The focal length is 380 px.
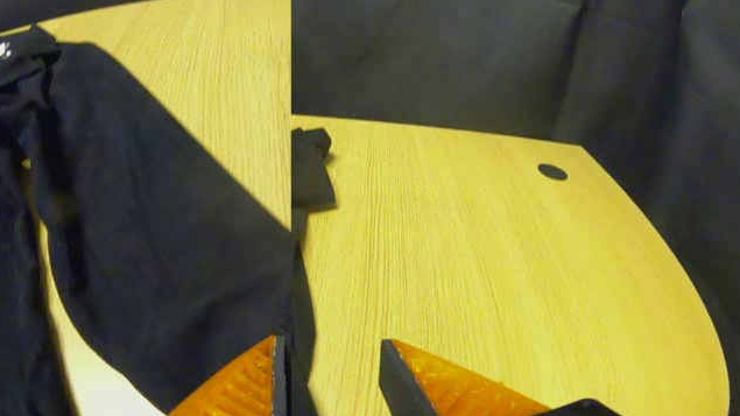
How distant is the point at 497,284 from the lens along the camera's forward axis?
356 mm

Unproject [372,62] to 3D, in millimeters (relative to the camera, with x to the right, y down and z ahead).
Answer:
(16, -317, 693)

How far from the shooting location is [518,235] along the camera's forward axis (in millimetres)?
423

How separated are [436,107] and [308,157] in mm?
387

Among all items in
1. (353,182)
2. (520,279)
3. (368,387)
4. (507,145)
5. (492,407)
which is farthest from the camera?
(507,145)

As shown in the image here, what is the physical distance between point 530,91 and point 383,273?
581mm

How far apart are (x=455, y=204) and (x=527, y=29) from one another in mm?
471

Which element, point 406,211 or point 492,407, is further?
point 406,211

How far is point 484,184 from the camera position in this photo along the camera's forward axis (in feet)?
1.700

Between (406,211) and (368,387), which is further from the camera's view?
(406,211)

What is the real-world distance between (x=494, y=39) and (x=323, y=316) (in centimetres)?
64.9

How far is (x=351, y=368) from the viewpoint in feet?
0.864

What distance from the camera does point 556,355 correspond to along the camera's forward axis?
0.925 feet

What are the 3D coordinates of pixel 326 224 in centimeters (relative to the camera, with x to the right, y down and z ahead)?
(-4.5, 1.9, 40.5)

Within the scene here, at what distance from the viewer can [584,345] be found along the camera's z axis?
28.7 centimetres

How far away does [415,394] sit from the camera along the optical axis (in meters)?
0.096

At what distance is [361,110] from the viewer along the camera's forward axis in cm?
74.3
